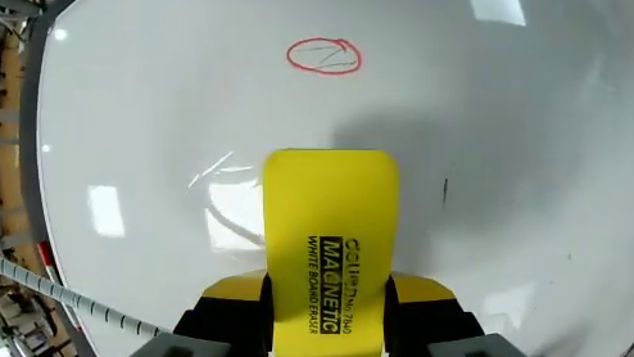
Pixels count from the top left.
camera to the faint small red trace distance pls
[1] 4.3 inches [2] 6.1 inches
[2] 6.1 inches
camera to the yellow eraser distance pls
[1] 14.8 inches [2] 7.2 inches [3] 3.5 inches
[3] 3.5 inches
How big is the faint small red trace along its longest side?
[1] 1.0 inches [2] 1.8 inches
[2] 1.8 inches
